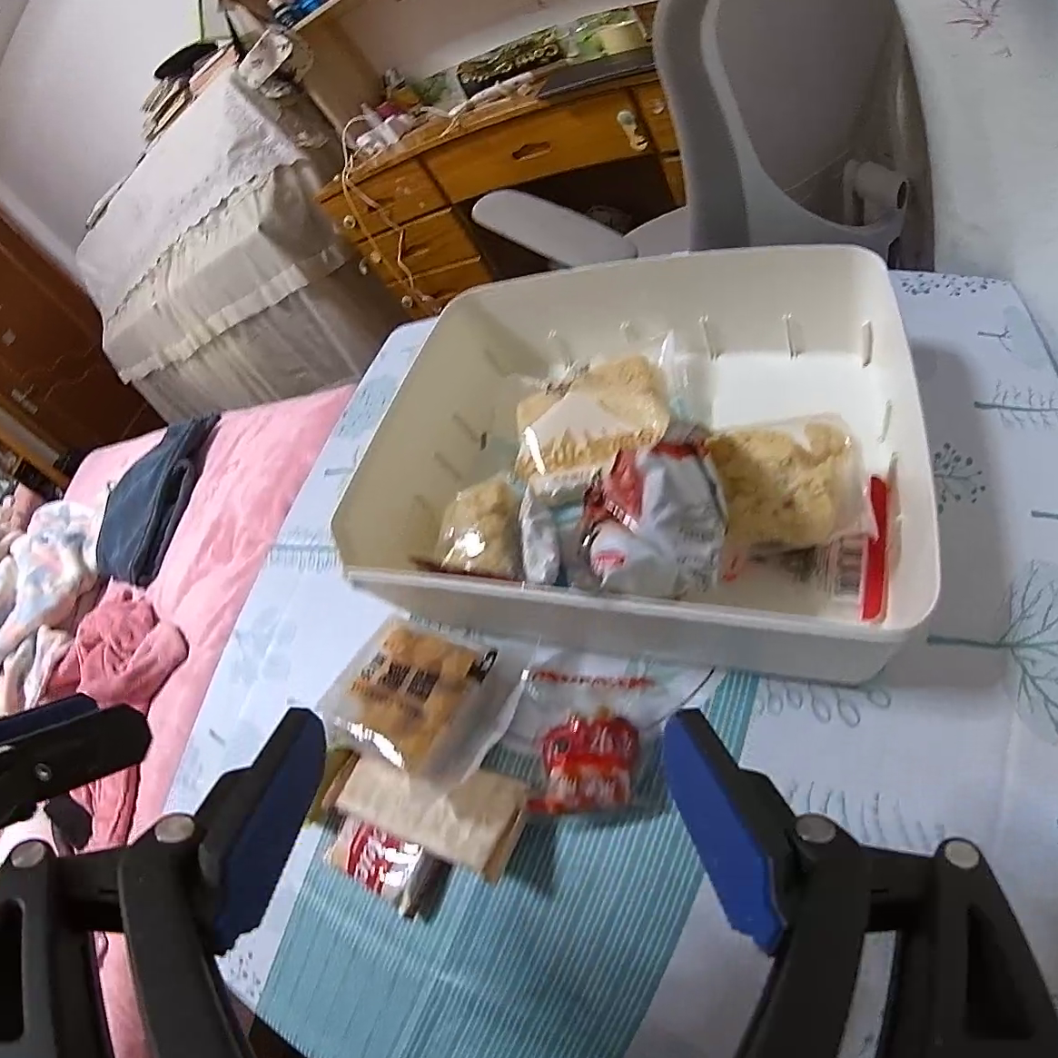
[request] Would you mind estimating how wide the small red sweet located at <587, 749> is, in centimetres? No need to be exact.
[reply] 5 centimetres
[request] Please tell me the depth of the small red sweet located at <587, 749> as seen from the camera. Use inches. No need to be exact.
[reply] 10 inches
